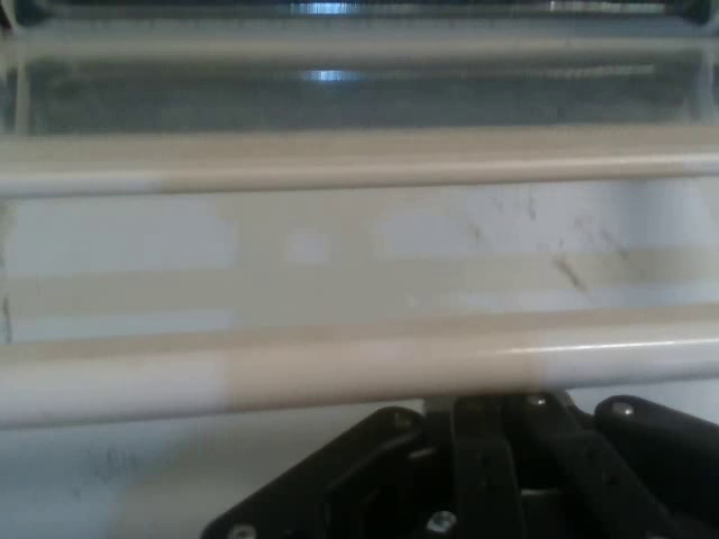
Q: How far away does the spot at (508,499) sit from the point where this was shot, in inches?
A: 3.9 in
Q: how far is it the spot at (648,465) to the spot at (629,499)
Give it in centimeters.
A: 3.7 cm
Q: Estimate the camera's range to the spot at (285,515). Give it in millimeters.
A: 102 mm
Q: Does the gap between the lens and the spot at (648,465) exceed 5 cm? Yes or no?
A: yes
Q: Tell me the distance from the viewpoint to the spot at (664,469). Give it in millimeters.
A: 130 mm
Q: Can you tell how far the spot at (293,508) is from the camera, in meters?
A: 0.104 m
